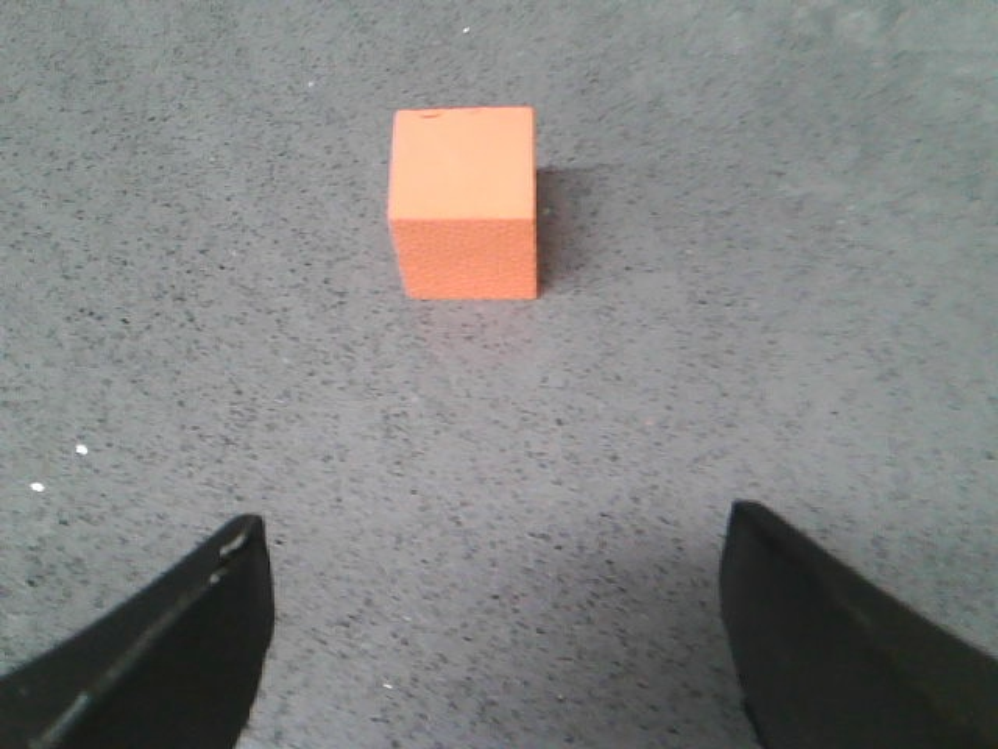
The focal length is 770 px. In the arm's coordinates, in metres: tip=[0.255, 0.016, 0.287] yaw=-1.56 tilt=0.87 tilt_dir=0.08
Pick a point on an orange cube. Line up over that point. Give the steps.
Orange cube: pixel (462, 203)
Where the gripper would land: (558, 696)
Error right in the picture: about -0.027 m
Error up in the picture: about 0.173 m
Picture right, in the arm's axes = (cos(yaw), sin(yaw)) = (cos(-1.56), sin(-1.56)) = (0.011, -1.000)
Picture up, in the arm's axes = (-sin(yaw), cos(yaw)) = (1.000, 0.011)
Move = error right * picture right + error up * picture up = -0.027 * (0.011, -1.000) + 0.173 * (1.000, 0.011) = (0.173, 0.029) m
Target = tip + move = (0.255, 0.016) + (0.173, 0.029) = (0.428, 0.045) m
Length of the move = sqrt(0.173^2 + 0.029^2) = 0.175 m
Lined up to begin with (within 0.02 m)? 0.175 >= 0.02, so no
